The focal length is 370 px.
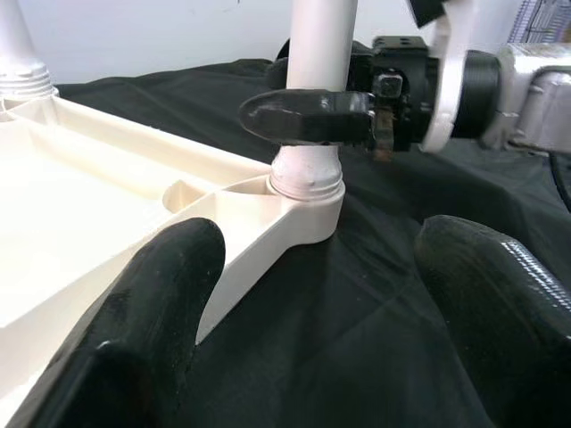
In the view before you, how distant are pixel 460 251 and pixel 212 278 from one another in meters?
0.057

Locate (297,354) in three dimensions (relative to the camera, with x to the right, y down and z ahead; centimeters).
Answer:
(0.4, 7.2, 18.4)

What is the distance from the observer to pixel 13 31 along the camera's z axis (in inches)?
12.10

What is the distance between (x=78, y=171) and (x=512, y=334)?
320 mm

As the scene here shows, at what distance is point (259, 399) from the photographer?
16.4 cm

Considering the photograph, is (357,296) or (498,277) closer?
(498,277)

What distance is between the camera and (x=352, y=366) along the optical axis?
7.07 inches

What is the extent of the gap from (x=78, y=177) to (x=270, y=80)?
178 mm

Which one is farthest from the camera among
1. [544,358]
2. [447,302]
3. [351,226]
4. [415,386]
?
[351,226]

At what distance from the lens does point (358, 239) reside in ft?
0.852

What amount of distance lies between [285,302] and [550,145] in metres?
0.165

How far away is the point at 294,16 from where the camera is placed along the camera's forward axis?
0.184 meters

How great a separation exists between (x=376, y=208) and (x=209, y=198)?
0.135m

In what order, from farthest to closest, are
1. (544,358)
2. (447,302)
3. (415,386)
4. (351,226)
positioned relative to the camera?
(351,226)
(415,386)
(447,302)
(544,358)

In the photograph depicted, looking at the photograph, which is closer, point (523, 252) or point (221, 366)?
point (523, 252)

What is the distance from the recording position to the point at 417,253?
9.8 cm

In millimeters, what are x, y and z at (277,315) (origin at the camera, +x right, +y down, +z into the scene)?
(-6, 58, 204)

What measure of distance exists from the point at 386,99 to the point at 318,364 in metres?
0.138

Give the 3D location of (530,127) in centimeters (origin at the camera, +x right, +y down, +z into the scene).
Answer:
(12.5, -4.4, 18.6)

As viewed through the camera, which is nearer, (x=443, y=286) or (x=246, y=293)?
(x=443, y=286)

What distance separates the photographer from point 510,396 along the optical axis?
6.3 centimetres

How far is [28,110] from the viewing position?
0.306 metres

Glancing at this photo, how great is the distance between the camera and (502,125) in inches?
7.51
